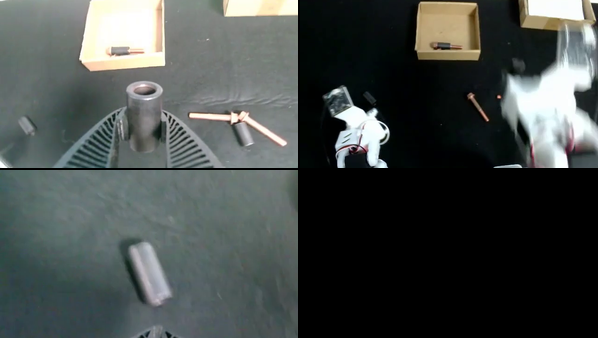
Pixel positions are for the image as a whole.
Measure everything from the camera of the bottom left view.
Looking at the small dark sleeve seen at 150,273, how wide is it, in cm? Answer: 1.6 cm
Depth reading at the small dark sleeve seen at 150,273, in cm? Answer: 15.2 cm
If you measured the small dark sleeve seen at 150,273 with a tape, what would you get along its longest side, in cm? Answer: 3.8 cm
